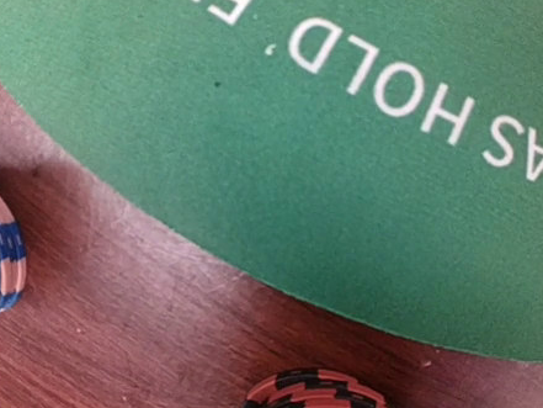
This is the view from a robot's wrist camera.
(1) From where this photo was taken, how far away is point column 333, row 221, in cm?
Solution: 8
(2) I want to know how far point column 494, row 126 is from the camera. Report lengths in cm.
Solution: 7
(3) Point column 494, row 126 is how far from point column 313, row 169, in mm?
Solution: 38
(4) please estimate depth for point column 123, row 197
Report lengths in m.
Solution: 0.09
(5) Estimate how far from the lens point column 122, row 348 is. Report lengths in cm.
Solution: 10
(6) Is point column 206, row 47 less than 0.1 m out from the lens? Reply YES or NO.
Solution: YES.
